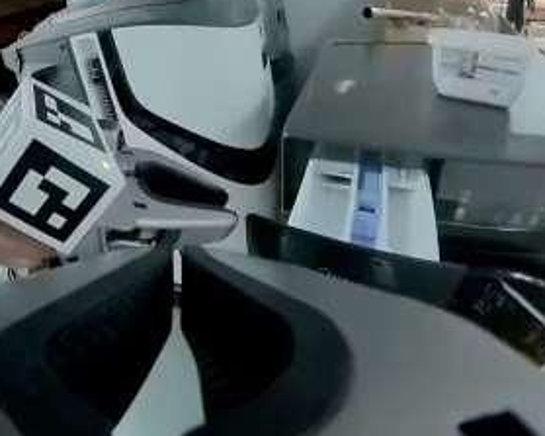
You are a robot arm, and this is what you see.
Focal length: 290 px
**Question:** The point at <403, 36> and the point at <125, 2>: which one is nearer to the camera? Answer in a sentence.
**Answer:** The point at <125, 2> is the nearer one.

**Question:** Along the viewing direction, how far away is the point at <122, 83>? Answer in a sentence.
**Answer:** I'd say 19.8 inches.

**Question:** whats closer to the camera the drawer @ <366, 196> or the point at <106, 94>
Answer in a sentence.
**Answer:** The nearer one is the drawer @ <366, 196>.

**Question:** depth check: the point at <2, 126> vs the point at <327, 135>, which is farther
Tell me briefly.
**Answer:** Probably the point at <327, 135>.

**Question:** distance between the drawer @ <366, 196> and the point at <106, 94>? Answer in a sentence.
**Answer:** I'd say 20.9 inches.

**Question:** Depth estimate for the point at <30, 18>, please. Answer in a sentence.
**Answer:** It's 38.8 inches away.

